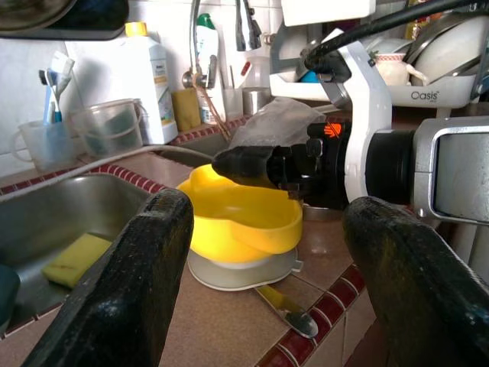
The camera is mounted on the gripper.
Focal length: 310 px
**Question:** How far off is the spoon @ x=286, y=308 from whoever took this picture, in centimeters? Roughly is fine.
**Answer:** 21 cm

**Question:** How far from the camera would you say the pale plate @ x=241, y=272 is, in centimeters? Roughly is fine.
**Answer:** 24 cm

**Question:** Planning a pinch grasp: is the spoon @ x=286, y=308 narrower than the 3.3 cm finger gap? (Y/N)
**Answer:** Y

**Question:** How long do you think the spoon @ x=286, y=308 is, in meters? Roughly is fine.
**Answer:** 0.05 m

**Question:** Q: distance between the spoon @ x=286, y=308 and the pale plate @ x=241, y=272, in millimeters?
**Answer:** 45 mm

